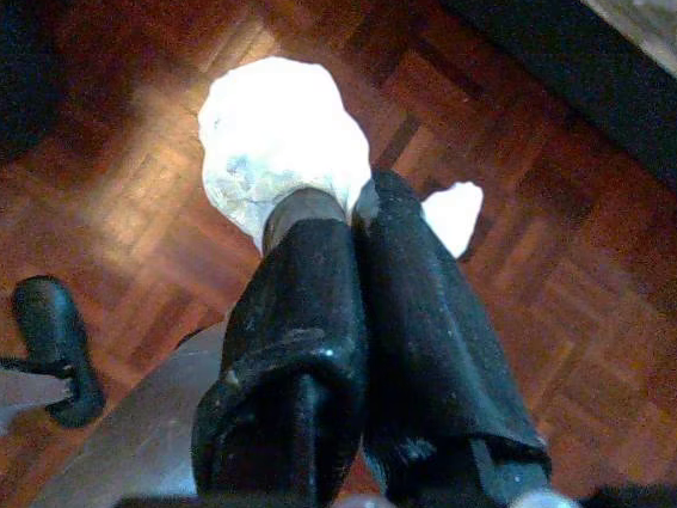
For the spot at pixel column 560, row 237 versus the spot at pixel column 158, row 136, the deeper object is the spot at pixel column 560, row 237.
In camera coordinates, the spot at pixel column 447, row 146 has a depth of 0.682 meters.
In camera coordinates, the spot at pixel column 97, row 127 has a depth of 0.604 meters.
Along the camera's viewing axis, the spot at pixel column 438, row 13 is 0.664 meters out.
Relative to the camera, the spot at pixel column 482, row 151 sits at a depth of 0.691 meters.
